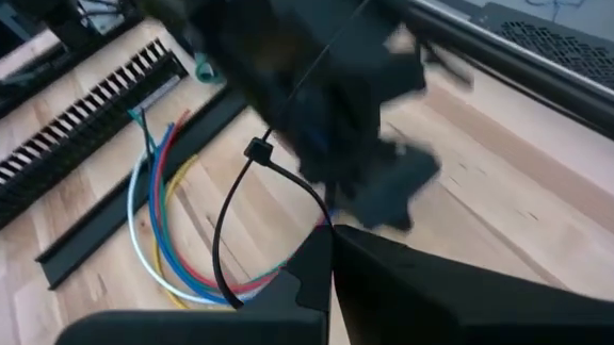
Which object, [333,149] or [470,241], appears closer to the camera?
[333,149]

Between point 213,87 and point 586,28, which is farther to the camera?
point 586,28

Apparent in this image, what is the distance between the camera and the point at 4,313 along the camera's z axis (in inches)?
14.92

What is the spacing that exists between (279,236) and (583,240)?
259mm

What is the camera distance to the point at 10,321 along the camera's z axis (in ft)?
1.222

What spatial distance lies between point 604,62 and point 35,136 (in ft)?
3.101

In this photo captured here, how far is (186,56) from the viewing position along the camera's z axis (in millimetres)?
521

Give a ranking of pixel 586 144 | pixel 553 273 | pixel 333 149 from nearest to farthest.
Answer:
pixel 333 149, pixel 553 273, pixel 586 144

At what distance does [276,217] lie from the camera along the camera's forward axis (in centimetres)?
35.7

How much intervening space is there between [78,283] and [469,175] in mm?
432

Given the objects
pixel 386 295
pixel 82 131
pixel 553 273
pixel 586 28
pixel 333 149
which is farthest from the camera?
pixel 586 28

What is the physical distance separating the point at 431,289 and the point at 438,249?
0.898 feet

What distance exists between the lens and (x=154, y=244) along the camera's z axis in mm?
376

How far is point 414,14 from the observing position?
43.5cm

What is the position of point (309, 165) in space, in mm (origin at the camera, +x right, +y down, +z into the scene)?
(2, -5, 241)

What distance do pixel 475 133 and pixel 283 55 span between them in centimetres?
25.6

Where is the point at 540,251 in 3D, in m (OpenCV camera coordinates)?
(0.191, 0.065, 0.284)

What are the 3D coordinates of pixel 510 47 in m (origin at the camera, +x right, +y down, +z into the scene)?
(0.214, -0.132, 0.370)

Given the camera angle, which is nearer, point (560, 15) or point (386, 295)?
point (386, 295)

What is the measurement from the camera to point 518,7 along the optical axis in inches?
60.62

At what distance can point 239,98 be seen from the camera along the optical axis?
45.1 cm

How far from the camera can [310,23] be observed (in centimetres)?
14.9

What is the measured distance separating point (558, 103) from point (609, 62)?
46.2cm
